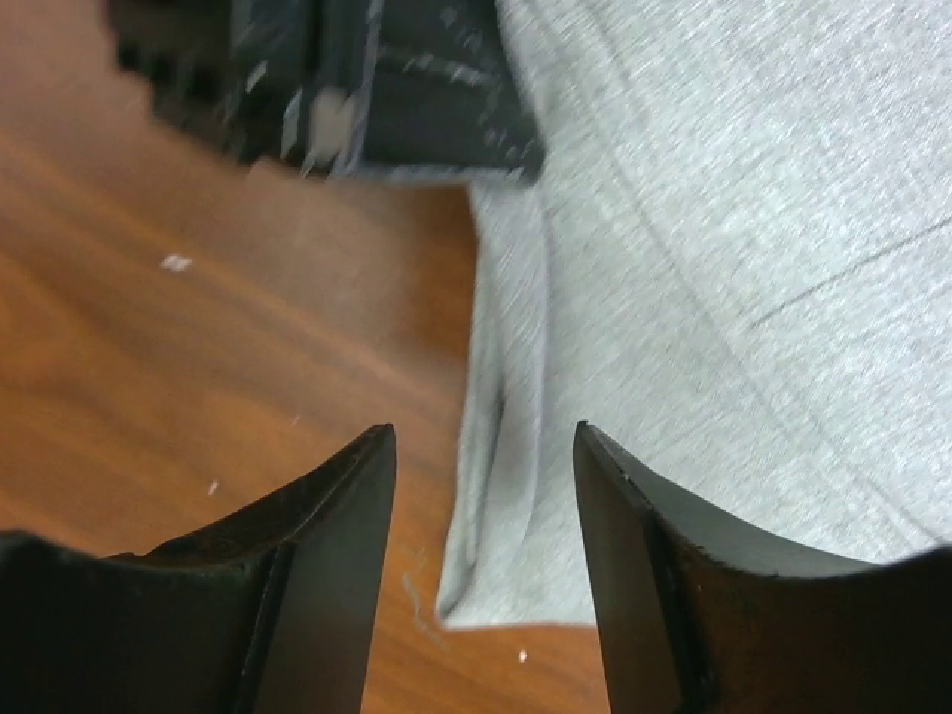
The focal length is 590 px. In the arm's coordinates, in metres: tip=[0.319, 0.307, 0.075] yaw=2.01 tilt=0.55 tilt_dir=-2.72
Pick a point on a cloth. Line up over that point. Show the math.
Cloth: pixel (719, 281)
Going straight down, the gripper lands at: (483, 361)
Offset right in the picture ≈ 0.080 m
Offset up in the picture ≈ 0.029 m
Picture right, in the arm's axes = (cos(yaw), sin(yaw)) = (cos(2.01), sin(2.01)) = (-0.425, 0.905)
Picture up, in the arm's axes = (-sin(yaw), cos(yaw)) = (-0.905, -0.425)
Move = offset right · picture right + offset up · picture up = 0.080 · (-0.425, 0.905) + 0.029 · (-0.905, -0.425) = (-0.060, 0.060) m
Target = tip + move = (0.319, 0.307) + (-0.060, 0.060) = (0.259, 0.367) m
Distance to move = √((-0.060)² + 0.060²) = 0.085 m
Already lined up (within 0.02 m)? 0.085 ≥ 0.02, so no
